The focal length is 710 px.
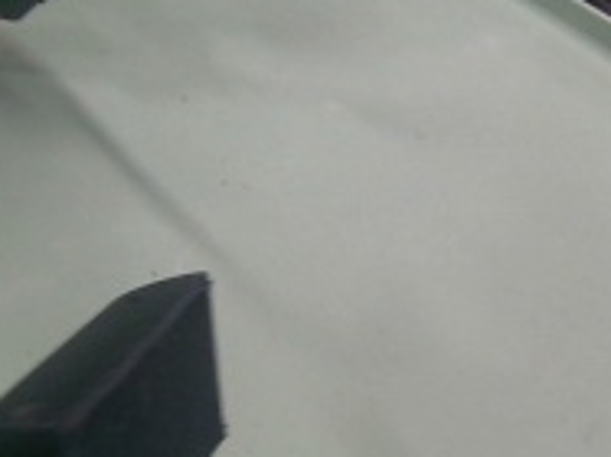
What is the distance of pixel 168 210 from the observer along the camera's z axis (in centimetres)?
26.4

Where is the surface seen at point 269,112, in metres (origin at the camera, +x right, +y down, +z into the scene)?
(-0.012, -0.045, 0.286)

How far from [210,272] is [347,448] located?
3.09 inches

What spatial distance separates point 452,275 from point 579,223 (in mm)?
47

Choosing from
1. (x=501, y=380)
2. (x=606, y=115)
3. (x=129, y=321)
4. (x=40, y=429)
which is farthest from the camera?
(x=606, y=115)

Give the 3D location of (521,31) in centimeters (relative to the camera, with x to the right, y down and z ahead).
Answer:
(9.0, -8.2, 28.9)

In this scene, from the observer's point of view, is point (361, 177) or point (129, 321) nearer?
point (129, 321)

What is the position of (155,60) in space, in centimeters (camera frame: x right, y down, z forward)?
(-6.1, -7.0, 31.9)

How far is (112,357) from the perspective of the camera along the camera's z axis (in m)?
0.08

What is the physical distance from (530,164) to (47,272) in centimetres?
16.9

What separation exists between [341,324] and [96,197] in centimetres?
10.9

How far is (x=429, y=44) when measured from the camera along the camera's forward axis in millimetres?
295

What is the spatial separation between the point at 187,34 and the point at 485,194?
15.8 centimetres

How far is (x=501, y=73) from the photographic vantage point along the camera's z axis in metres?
0.28

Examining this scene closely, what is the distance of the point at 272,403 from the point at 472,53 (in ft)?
0.54

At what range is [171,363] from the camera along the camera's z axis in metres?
0.09

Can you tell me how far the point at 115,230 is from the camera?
0.26m

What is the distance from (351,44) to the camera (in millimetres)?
304

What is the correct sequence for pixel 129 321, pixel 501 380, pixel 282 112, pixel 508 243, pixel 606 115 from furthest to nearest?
pixel 282 112 → pixel 606 115 → pixel 508 243 → pixel 501 380 → pixel 129 321

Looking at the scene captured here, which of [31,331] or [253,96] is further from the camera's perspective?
[253,96]

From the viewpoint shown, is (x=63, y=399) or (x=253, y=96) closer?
(x=63, y=399)

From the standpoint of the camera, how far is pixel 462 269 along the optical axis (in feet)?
0.73

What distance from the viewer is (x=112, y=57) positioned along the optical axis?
1.068 ft
